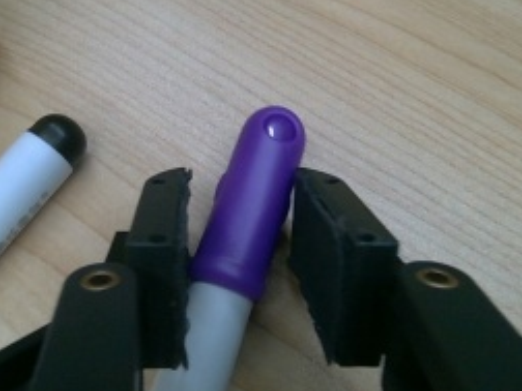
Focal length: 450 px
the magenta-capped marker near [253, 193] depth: 88 millimeters
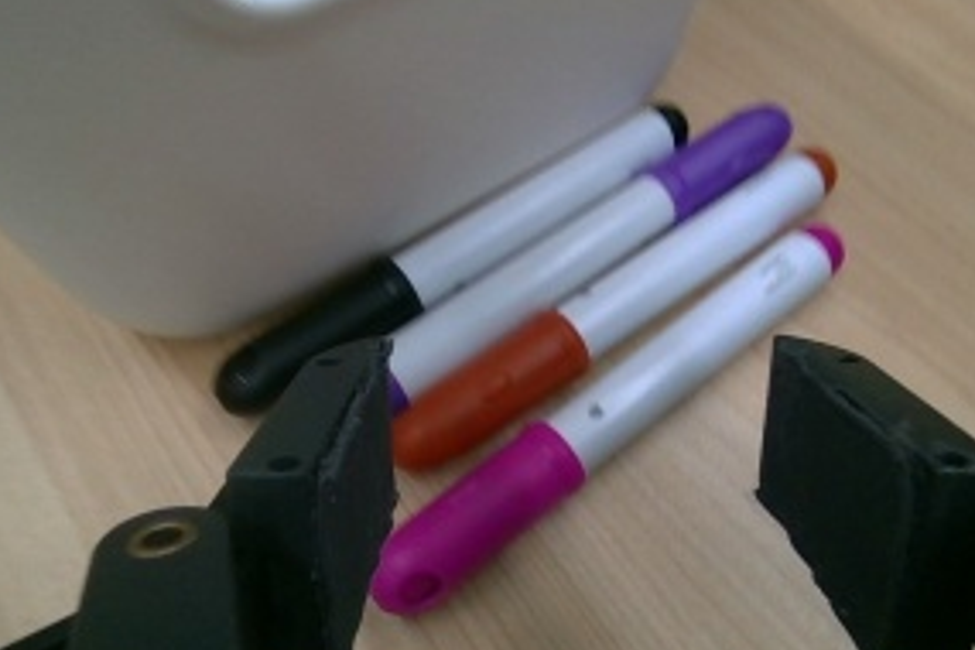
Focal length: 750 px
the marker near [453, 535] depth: 142 millimeters
